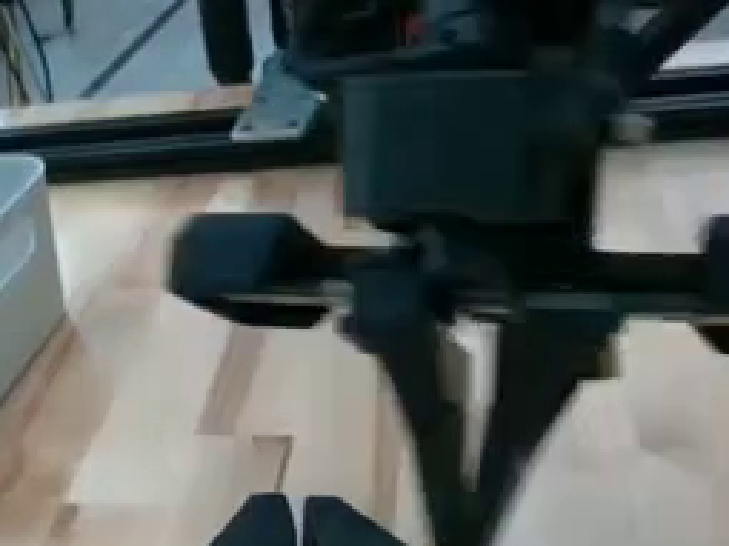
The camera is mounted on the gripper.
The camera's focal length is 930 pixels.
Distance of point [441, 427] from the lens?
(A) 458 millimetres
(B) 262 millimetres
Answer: B
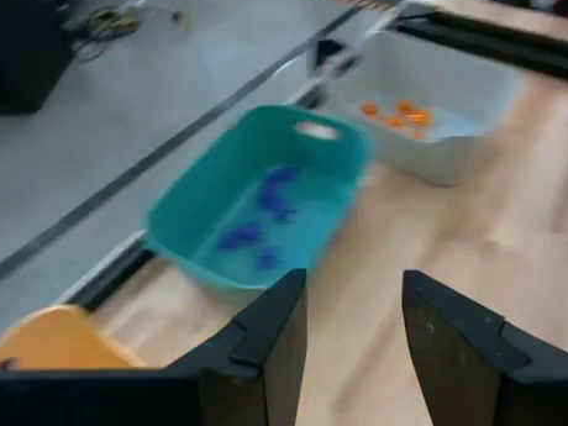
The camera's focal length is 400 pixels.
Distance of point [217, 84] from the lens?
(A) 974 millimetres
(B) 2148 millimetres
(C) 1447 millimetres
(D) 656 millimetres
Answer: B
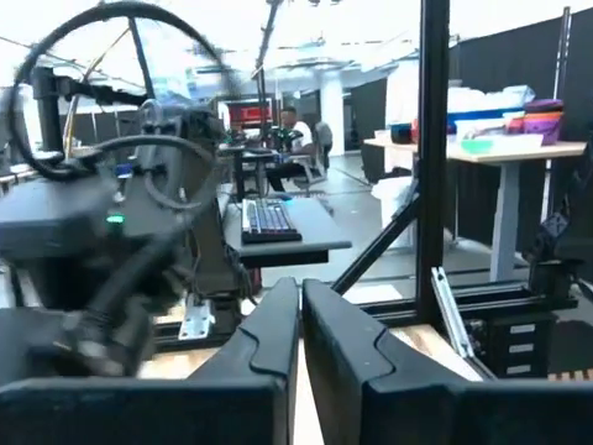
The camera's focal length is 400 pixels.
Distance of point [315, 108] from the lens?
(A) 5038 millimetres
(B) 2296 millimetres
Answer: A
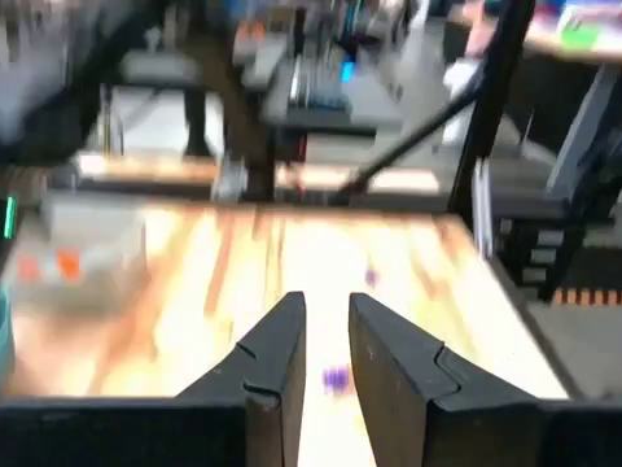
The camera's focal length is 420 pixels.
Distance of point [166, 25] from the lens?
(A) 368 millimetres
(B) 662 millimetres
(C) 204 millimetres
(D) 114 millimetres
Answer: A
